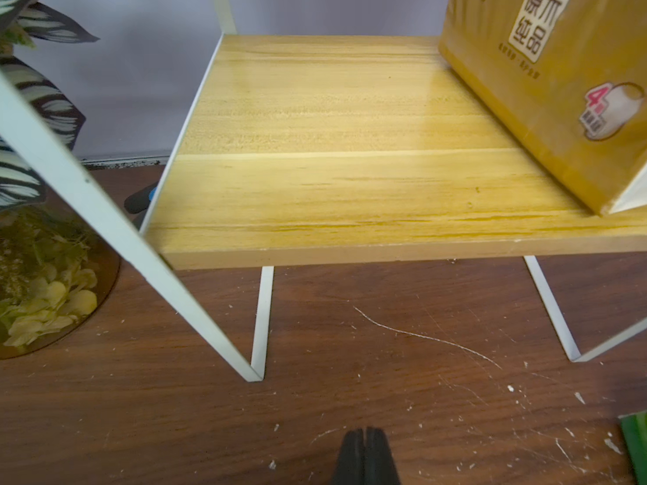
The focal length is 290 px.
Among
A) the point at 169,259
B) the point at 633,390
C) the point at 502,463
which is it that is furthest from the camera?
the point at 633,390

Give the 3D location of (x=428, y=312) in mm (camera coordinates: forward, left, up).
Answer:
(270, -102, -64)

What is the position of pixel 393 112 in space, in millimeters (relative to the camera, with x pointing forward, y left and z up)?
(165, -40, 66)

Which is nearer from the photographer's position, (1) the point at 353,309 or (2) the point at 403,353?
(2) the point at 403,353

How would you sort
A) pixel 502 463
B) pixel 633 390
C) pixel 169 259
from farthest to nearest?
pixel 633 390 → pixel 502 463 → pixel 169 259

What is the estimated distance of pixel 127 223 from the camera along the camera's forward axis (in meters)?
0.099

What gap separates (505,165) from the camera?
132 millimetres

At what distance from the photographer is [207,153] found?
14.8cm

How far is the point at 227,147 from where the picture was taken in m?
0.150

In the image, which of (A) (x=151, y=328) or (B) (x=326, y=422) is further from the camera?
(A) (x=151, y=328)

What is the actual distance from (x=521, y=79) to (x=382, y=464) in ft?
0.524

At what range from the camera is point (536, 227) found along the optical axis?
109 mm

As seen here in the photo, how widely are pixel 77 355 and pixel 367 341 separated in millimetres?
249

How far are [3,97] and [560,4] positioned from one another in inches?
6.84

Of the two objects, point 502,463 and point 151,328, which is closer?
point 502,463

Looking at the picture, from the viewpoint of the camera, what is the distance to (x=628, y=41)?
90 mm

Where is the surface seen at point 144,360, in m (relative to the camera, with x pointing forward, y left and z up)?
(0.262, 0.150, -0.095)

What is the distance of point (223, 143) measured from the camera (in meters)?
0.152

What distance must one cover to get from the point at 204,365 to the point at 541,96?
283 millimetres

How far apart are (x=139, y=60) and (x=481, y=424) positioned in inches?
19.85

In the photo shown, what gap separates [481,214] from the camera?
11.4 centimetres

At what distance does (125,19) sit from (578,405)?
564 mm

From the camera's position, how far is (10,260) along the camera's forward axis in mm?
245
